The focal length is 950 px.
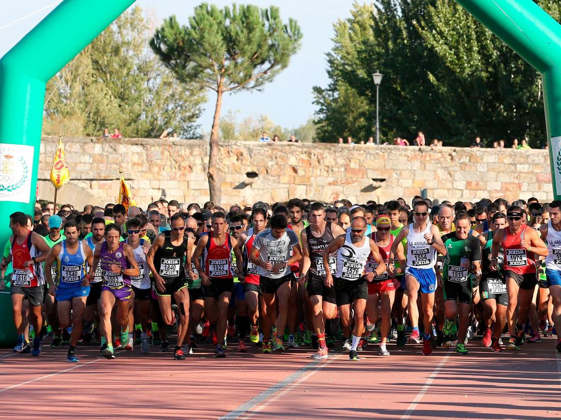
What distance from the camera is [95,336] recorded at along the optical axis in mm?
13118

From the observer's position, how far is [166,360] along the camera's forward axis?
437 inches

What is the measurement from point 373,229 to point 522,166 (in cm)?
1653

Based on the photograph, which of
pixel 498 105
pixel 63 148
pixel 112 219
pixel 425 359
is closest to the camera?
pixel 425 359

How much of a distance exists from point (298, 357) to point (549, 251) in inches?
133

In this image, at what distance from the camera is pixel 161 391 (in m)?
8.80

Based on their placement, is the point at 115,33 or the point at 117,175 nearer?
the point at 117,175

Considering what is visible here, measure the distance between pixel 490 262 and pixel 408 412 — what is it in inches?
162

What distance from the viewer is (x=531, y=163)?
2730 cm

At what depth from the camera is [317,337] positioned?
1125cm

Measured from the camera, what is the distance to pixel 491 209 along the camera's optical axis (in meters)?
12.9

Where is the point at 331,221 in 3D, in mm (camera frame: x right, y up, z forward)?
(660, -146, 12321)

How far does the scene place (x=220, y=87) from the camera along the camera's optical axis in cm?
2751

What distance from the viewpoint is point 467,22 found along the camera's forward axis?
113 ft

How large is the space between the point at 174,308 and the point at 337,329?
2.21 metres

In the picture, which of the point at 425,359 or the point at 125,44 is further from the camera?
the point at 125,44

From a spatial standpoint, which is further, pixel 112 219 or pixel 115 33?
pixel 115 33

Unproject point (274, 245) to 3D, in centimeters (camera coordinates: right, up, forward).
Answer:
(-8, -43, 1141)

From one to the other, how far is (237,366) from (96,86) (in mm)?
39330

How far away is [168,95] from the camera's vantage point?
51.6 meters

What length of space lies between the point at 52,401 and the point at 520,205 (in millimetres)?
6370

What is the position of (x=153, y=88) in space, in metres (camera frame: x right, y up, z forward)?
(-6.88, 6.58, 51.56)

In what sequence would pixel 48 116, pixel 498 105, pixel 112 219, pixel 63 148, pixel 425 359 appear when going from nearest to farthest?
1. pixel 425 359
2. pixel 112 219
3. pixel 63 148
4. pixel 498 105
5. pixel 48 116
